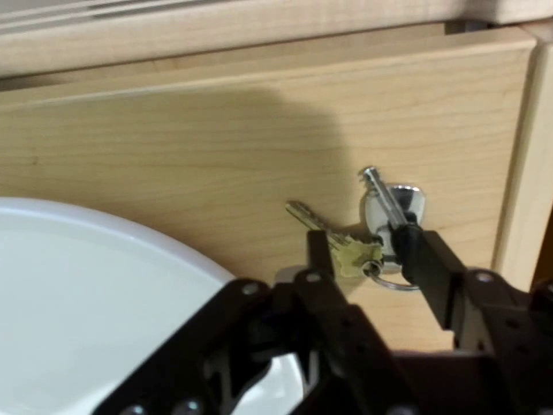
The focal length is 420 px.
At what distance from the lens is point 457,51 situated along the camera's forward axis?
14.6 cm

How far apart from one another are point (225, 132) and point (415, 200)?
0.085m

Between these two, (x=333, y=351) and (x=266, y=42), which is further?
(x=266, y=42)

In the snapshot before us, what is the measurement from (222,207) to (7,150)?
0.096 m

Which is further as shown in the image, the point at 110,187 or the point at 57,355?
the point at 57,355

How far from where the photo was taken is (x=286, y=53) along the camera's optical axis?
0.592 feet

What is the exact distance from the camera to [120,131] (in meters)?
0.179

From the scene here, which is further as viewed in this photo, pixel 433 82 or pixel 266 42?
pixel 266 42

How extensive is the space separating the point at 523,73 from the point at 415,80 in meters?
0.037

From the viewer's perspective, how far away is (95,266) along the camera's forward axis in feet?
0.709

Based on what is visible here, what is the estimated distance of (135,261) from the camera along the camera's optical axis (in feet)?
0.691

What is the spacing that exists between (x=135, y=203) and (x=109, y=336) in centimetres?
9.7

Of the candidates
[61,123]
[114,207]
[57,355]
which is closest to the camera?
[61,123]

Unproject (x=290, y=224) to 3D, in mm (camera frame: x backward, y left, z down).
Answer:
(-198, -6, 8)

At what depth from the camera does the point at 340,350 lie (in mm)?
87

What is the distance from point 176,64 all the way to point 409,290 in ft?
0.505

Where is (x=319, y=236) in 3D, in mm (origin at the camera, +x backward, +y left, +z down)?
(-157, -16, 11)

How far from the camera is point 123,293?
8.92 inches

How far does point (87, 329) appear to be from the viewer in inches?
9.80

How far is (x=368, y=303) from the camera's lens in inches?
8.78

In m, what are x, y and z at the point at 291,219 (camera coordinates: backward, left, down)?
(-0.197, -0.007, 0.006)

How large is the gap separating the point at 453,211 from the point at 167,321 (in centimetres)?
16.0

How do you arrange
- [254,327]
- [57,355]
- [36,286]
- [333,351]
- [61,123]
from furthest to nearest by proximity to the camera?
[57,355]
[36,286]
[61,123]
[254,327]
[333,351]
